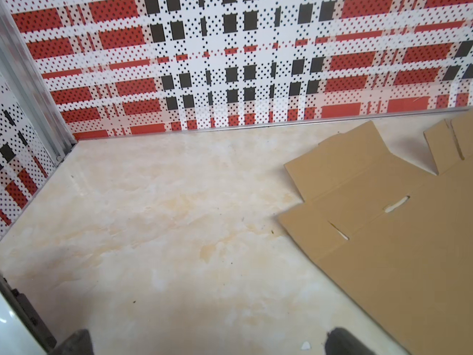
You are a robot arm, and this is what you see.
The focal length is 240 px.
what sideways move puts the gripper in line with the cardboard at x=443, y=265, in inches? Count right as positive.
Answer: 8.0
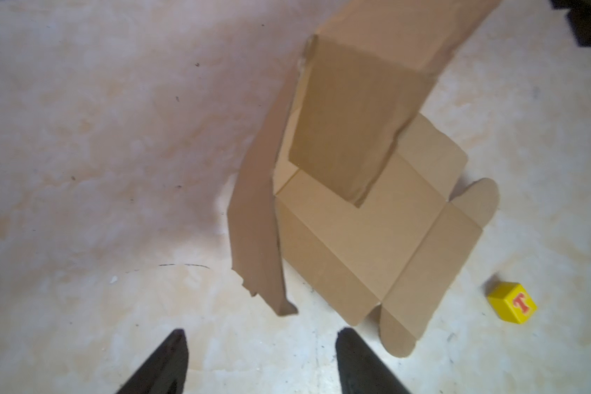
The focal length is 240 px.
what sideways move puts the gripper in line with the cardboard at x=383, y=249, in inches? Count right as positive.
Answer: 4.9
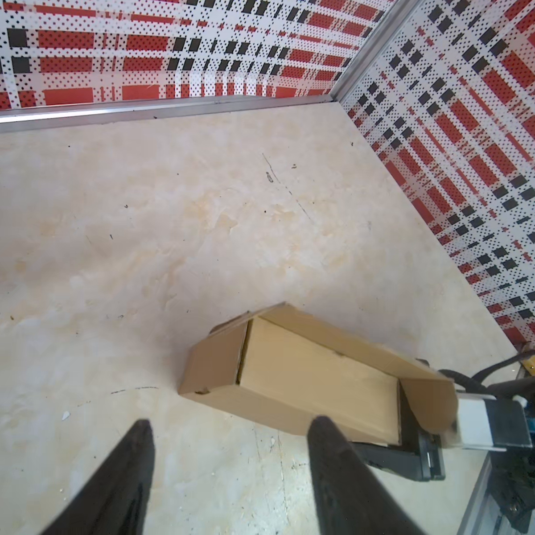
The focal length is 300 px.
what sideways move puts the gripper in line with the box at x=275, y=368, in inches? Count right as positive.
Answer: 1.3
